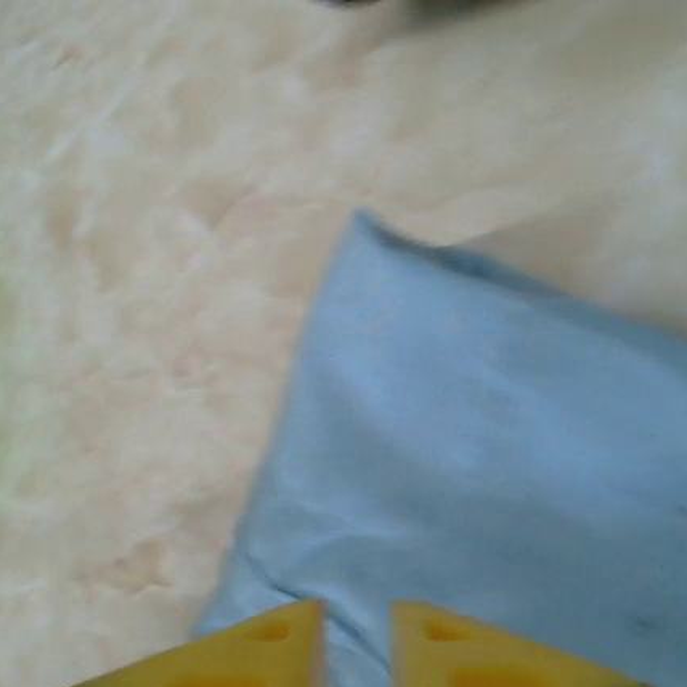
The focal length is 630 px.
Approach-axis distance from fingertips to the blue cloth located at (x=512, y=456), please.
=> 8.7 cm
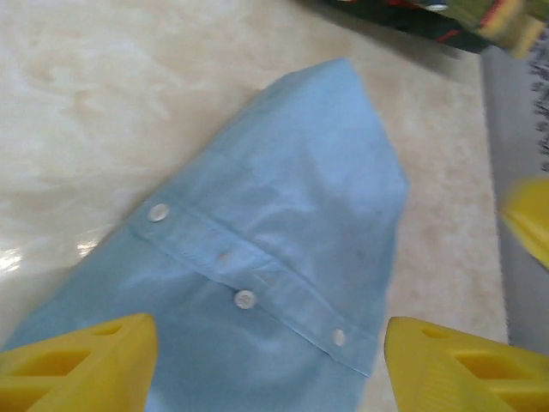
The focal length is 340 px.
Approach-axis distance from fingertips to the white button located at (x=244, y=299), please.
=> 8.1 cm
